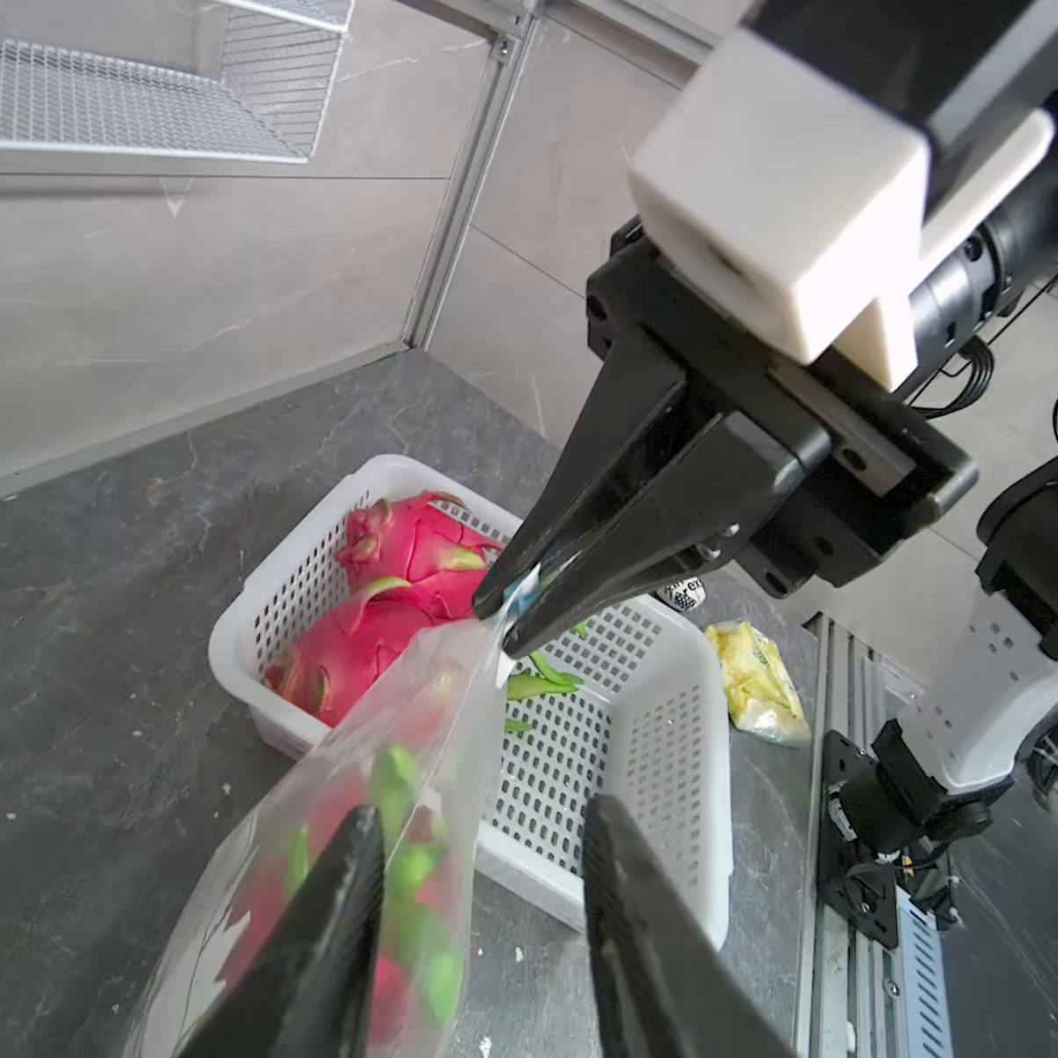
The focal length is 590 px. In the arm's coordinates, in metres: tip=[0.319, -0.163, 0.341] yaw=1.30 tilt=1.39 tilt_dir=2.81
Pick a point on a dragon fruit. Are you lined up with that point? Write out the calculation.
Dragon fruit: at (406, 541)
Where the gripper would land if lowered vertically: below the image
Error right in the image ≈ 0.011 m
Error up in the image ≈ 0.294 m
Image right, in the arm's axes = (cos(yaw), sin(yaw)) = (cos(1.30), sin(1.30)) = (0.267, 0.964)
Image up, in the arm's axes = (-sin(yaw), cos(yaw)) = (-0.964, 0.267)
Move = error right * image right + error up * image up = 0.011 * (0.267, 0.964) + 0.294 * (-0.964, 0.267) = (-0.280, 0.089) m
Target = tip + move = (0.319, -0.163) + (-0.280, 0.089) = (0.039, -0.074) m
Length of the move = sqrt((-0.280)^2 + 0.089^2) = 0.294 m
Lined up (within 0.02 m)? 0.294 >= 0.02, so no
